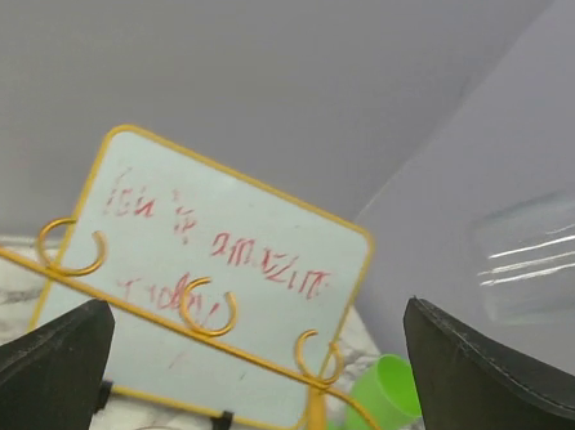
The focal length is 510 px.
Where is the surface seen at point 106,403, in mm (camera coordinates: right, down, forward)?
(-206, 215, 557)

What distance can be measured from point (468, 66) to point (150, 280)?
577mm

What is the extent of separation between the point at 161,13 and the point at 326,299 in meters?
0.374

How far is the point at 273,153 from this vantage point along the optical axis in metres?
0.752

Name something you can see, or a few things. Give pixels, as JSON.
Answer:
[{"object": "green glass", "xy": [380, 401]}, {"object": "looped top rail", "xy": [187, 304]}]

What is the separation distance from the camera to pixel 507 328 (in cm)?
76.8

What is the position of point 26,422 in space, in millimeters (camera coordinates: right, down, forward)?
(-51, 41, 95)

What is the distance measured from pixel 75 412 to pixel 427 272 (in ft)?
2.706

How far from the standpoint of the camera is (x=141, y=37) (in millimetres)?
518

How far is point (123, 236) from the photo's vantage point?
54.1 cm

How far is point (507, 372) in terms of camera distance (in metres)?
0.088

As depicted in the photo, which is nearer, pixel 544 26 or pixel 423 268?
pixel 544 26

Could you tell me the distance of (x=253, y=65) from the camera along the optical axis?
0.607 metres

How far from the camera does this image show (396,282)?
93.2cm

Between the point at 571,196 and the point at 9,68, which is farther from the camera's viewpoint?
the point at 571,196

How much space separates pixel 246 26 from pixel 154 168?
0.184 meters

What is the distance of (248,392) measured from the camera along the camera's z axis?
0.606 meters

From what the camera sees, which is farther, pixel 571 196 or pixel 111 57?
pixel 571 196
